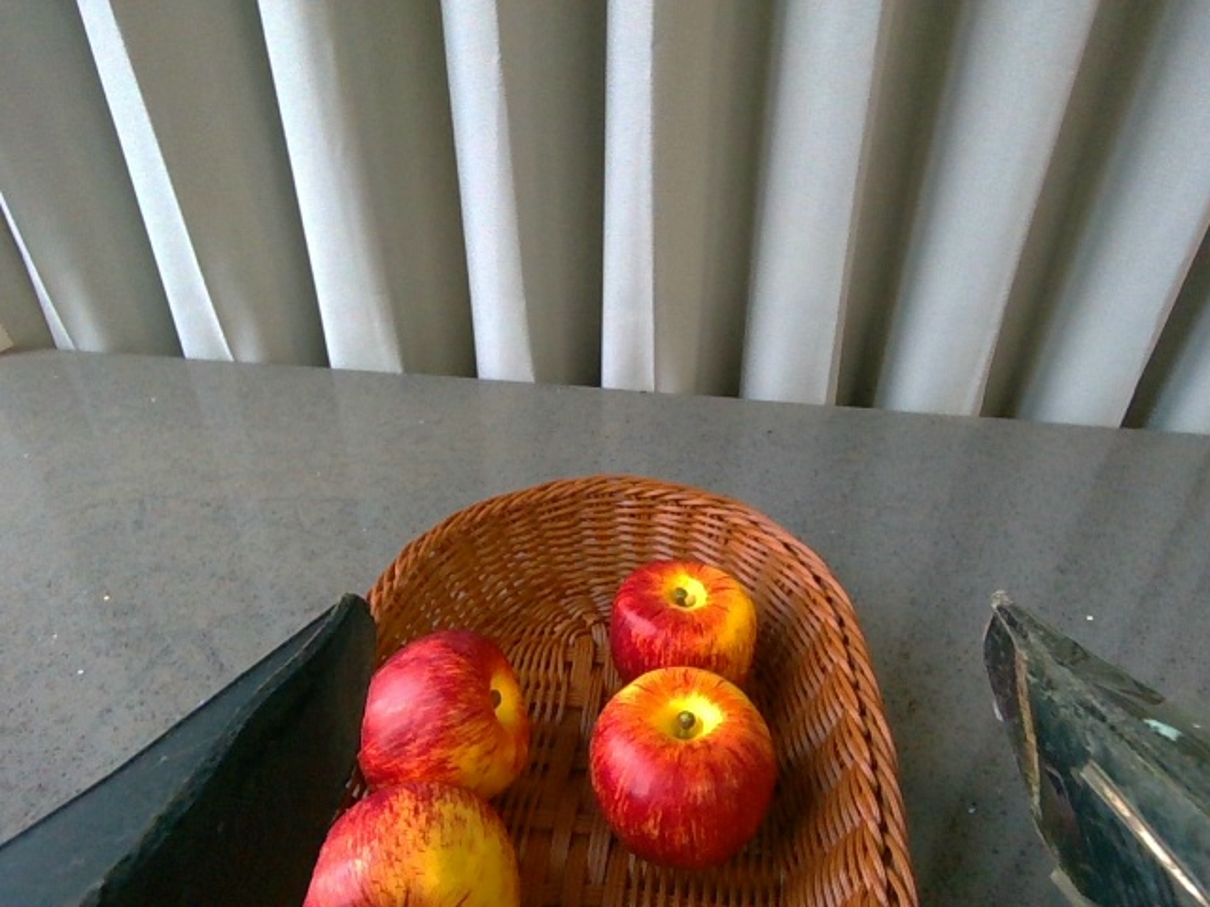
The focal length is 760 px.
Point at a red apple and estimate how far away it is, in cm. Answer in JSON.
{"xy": [683, 613], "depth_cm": 33.4}
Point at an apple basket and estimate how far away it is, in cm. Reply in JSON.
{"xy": [526, 565], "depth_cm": 43.5}
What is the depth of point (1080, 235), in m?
0.614
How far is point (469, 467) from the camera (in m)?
0.589
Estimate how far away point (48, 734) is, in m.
0.374
